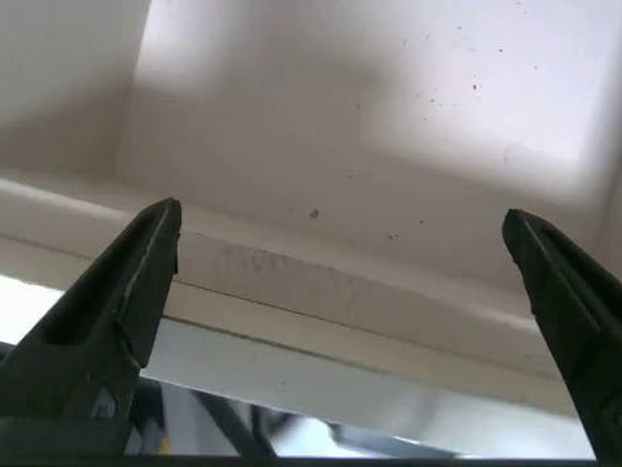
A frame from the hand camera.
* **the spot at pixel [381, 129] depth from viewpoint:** 27.6 cm
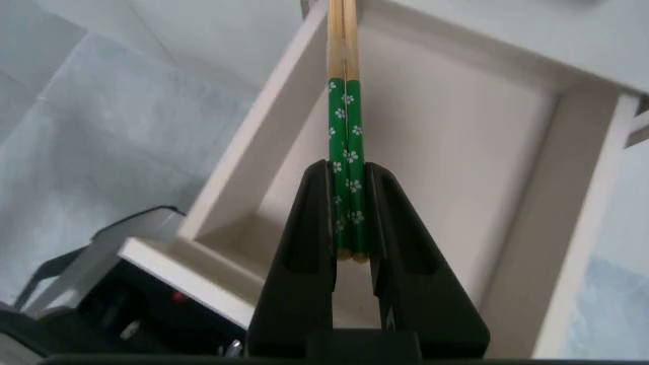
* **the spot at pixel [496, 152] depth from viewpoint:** 46.9 cm
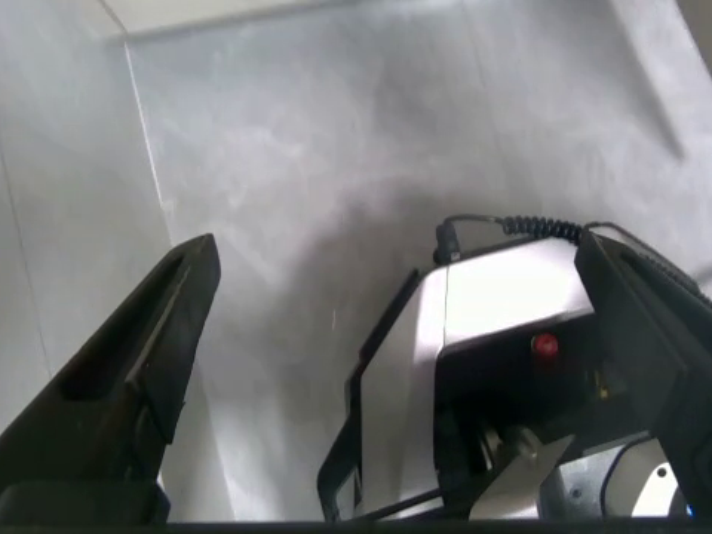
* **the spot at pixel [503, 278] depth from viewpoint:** 54.4 cm
